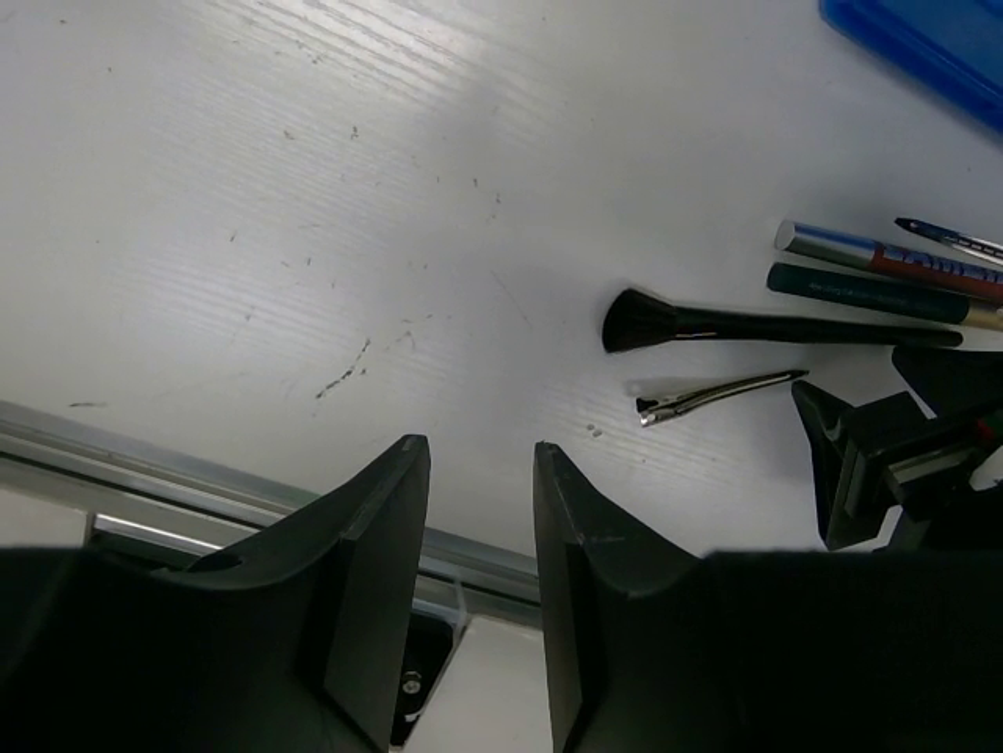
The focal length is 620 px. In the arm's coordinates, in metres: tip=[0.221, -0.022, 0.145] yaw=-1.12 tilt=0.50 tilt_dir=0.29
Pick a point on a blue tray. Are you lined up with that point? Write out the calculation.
Blue tray: pixel (945, 43)
Where the gripper would land: (464, 304)
Gap right in the picture ≈ 0.179 m
Gap up in the picture ≈ 0.103 m
Picture right, in the arm's axes = (cos(yaw), sin(yaw)) = (cos(-1.12), sin(-1.12)) = (0.436, -0.900)
Picture up, in the arm's axes = (-sin(yaw), cos(yaw)) = (0.900, 0.436)
Move = gap right · picture right + gap up · picture up = 0.179 · (0.436, -0.900) + 0.103 · (0.900, 0.436) = (0.171, -0.116) m
New position = tip + move = (0.221, -0.022) + (0.171, -0.116) = (0.392, -0.138) m
Distance to move = √(0.171² + (-0.116)²) = 0.207 m
Lined up (within 0.02 m)? 0.207 ≥ 0.02, so no
